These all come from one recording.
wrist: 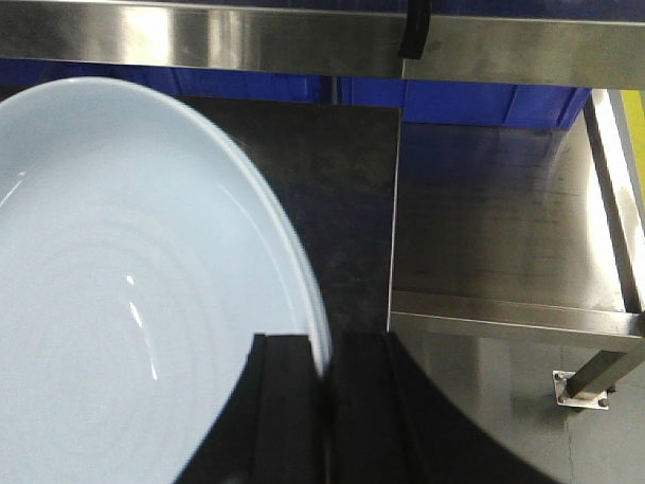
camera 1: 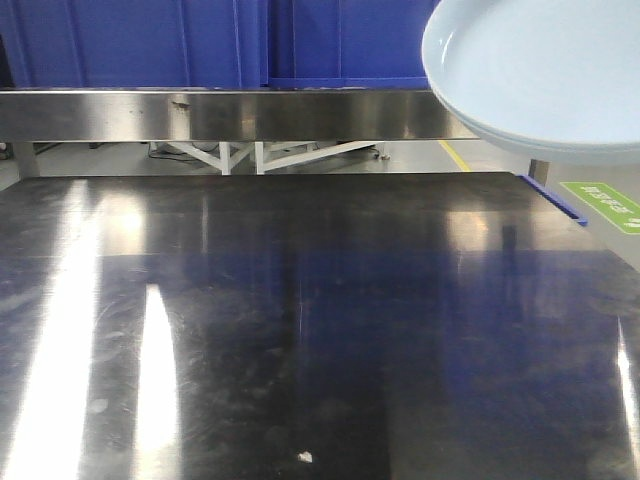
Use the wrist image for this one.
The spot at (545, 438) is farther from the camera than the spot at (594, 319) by 32 cm.
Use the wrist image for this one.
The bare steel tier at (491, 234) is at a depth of 83 cm.
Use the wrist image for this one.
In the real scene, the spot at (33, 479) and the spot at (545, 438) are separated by 105 cm, point to point.
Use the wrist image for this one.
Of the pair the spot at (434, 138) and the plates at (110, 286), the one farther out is the spot at (434, 138).
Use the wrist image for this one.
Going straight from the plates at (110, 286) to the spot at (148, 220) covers 3 cm.
